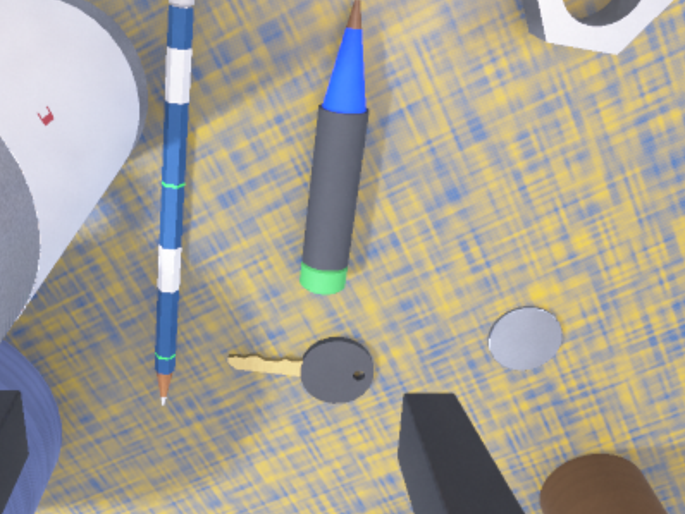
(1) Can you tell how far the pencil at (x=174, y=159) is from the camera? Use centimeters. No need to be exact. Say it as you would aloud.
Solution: twenty-three centimetres
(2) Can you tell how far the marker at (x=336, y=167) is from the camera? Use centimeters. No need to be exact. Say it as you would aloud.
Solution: twenty-two centimetres
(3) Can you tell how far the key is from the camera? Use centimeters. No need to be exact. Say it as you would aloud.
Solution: twenty-six centimetres
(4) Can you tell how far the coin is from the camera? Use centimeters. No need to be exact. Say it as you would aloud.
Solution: twenty-five centimetres
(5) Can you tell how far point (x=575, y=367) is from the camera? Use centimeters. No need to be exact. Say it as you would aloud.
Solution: twenty-six centimetres
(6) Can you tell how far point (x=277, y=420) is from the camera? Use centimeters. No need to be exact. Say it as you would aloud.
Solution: twenty-seven centimetres
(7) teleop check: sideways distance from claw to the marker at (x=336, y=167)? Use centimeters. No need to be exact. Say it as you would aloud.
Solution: right: three centimetres
